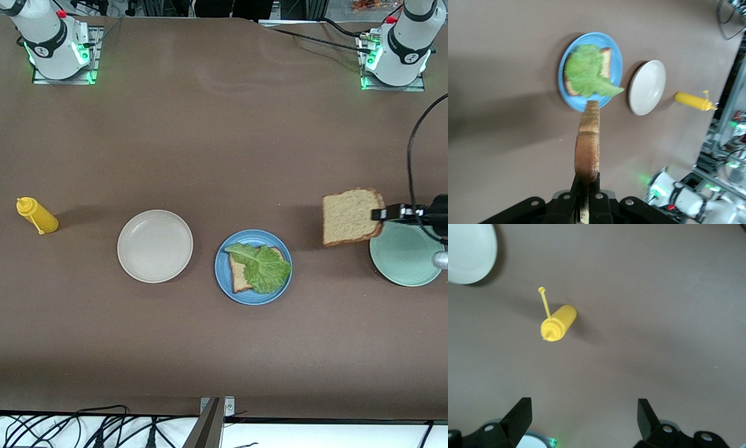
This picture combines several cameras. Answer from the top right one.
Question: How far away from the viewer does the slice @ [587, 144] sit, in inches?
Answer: 6

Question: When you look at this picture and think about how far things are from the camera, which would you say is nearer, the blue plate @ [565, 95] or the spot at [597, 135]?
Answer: spot at [597, 135]

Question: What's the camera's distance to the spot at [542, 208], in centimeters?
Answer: 11

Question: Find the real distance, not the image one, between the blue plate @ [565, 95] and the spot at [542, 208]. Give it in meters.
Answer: 0.34

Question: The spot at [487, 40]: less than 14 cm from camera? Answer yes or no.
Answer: No.

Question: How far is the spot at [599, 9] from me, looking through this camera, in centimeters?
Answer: 43

